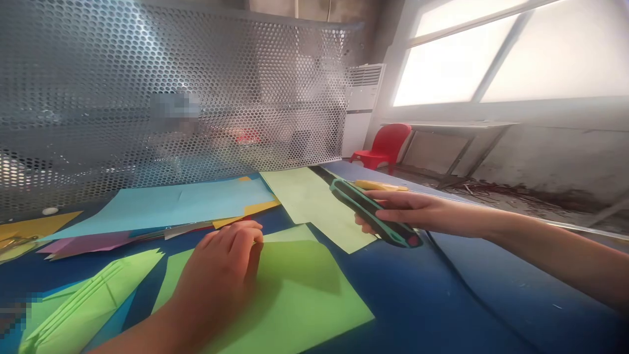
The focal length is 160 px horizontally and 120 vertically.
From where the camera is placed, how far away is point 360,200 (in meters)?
0.24

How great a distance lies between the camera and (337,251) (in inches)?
9.24

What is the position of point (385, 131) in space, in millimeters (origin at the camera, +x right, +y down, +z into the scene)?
(806, -722, 2083)

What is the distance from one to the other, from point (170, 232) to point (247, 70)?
0.97 meters

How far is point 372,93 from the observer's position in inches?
93.08

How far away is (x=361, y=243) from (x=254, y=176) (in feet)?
1.16

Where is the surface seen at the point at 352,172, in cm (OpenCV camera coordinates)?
(11.6, -2.0, 54.5)

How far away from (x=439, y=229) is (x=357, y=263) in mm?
110

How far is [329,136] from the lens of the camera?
0.61 m

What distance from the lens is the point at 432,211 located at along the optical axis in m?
0.20

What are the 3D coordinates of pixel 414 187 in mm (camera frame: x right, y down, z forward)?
(239, 33, 454)

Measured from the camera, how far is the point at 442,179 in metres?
2.14

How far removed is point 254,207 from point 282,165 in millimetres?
279

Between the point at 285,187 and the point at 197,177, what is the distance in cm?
27.1

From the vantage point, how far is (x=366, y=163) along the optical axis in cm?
216.6

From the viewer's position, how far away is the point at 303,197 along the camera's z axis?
1.188 ft

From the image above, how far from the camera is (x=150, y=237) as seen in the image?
209 mm

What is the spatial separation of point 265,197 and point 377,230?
8.88 inches
